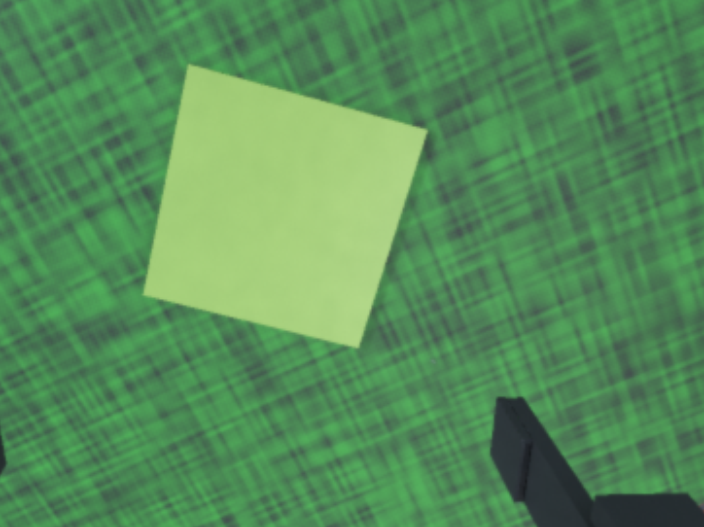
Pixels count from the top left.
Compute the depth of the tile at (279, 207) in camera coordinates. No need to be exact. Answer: 32cm
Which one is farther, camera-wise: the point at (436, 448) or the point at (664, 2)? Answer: the point at (436, 448)
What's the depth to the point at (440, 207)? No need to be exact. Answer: 33cm
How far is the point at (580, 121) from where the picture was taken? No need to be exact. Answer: 32cm
